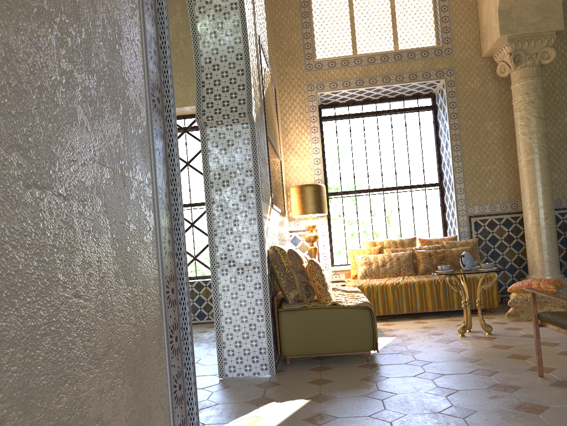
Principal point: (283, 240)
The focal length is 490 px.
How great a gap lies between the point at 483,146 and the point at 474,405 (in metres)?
7.69

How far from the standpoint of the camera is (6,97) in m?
1.24

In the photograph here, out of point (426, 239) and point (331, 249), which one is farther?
point (331, 249)

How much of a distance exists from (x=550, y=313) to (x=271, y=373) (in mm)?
3145

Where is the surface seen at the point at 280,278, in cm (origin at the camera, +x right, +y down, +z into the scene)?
(-4, 51, 663)

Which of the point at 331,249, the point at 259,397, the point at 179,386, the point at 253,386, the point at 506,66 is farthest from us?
the point at 331,249

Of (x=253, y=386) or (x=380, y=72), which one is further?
(x=380, y=72)

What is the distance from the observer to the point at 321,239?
10.9 meters

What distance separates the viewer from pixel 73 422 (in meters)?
1.43

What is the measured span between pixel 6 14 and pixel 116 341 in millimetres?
1068

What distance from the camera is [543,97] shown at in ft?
32.0

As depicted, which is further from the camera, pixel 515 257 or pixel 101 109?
pixel 515 257

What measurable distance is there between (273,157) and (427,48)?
14.6 feet

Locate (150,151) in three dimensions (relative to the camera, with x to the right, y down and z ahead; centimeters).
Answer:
(-62, -41, 228)

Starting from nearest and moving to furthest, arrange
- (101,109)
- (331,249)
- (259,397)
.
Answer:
(101,109) < (259,397) < (331,249)

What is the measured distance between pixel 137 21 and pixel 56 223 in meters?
1.26

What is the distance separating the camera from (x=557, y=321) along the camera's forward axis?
4693mm

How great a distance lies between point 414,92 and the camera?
454 inches

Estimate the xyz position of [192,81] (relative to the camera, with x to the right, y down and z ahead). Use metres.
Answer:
(-2.08, -3.64, 11.24)

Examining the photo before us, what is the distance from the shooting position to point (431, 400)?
4.58 m

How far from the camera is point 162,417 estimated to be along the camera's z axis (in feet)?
7.05

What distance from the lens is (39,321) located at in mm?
1301

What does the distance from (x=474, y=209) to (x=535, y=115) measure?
2.20m
